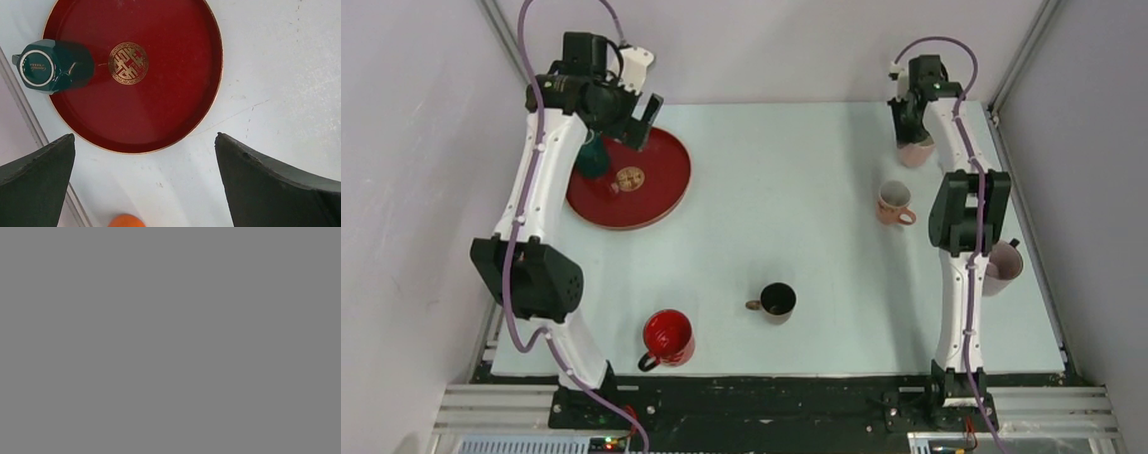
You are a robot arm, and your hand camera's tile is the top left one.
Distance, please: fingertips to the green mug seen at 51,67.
21.2 cm
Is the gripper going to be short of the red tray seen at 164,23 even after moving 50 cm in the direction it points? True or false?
False
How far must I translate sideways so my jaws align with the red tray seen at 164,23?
2.9 cm to the right
